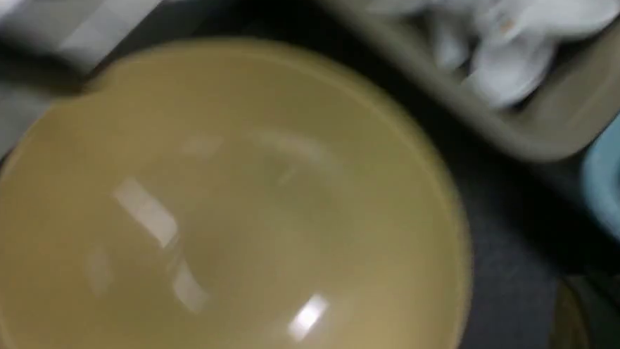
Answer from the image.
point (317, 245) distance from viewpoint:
36.2 centimetres
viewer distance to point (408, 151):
30.8 centimetres
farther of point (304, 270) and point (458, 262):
point (304, 270)
